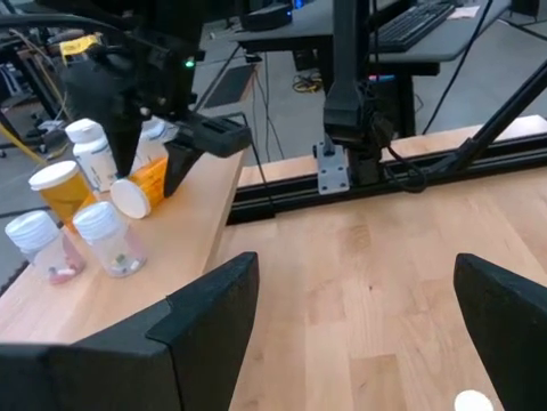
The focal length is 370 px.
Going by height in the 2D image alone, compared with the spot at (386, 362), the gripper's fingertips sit higher.
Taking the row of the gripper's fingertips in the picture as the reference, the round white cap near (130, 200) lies above it.
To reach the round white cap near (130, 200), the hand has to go left.
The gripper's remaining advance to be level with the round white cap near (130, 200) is 10.5 in.
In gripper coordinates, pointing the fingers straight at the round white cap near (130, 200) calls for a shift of 8.3 in left and 2.6 in down.
